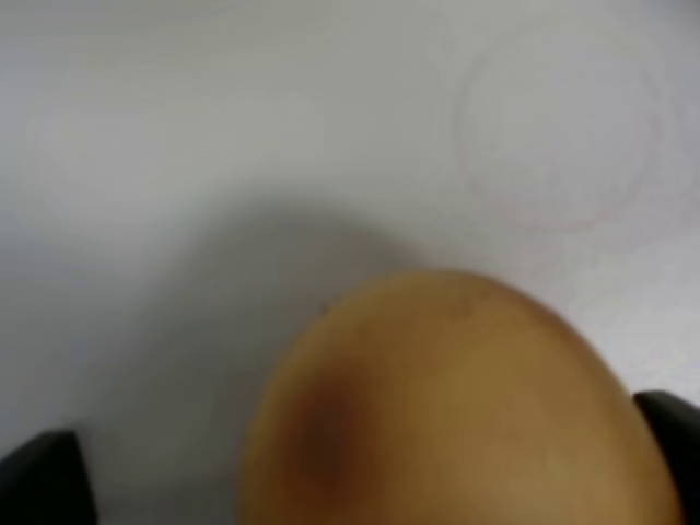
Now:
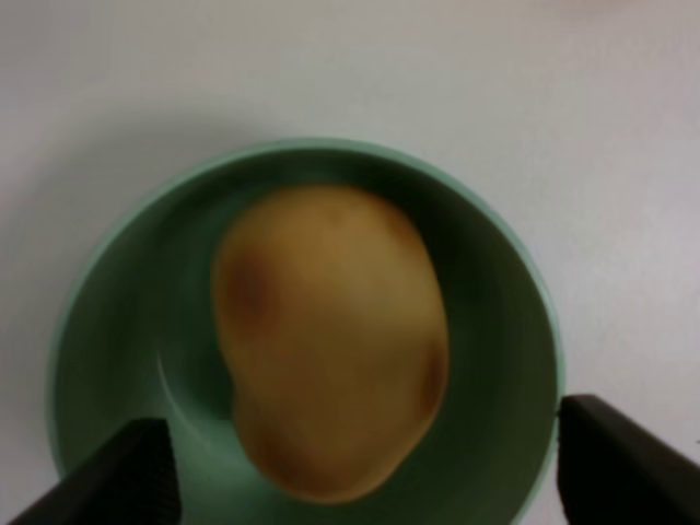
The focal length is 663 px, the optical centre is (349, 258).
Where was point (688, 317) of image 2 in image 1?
out of view
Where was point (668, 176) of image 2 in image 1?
out of view
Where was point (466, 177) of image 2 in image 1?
out of view
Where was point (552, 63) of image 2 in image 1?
out of view
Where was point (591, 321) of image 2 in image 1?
out of view
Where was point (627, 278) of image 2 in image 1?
out of view
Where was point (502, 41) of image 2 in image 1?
out of view
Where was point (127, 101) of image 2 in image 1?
out of view
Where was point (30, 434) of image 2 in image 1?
out of view
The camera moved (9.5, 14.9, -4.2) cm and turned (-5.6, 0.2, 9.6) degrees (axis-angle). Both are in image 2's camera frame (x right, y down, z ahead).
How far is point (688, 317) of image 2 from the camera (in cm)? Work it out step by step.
Match in image 1: out of view, so can't triangulate
Depth by eye ≈ 22.2 cm
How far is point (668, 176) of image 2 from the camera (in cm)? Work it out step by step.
Match in image 1: out of view, so can't triangulate
Depth by eye ≈ 21.5 cm
